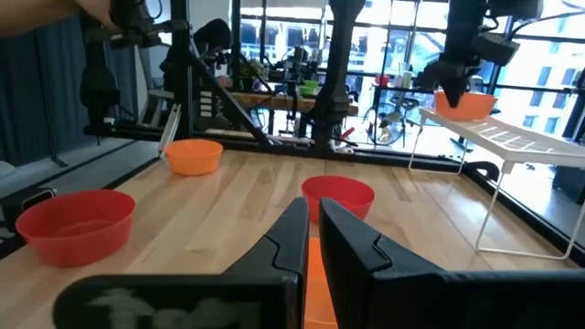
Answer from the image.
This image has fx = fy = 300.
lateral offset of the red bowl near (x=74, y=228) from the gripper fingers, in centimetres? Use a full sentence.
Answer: The side-to-side move that centers the gripper on the red bowl near (x=74, y=228) is 30.1 centimetres to the left.
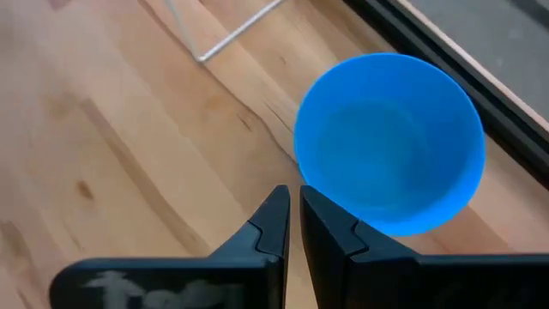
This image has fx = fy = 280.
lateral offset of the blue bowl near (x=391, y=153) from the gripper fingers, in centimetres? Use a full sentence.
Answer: The side-to-side move that centers the gripper on the blue bowl near (x=391, y=153) is 8.3 centimetres to the right.
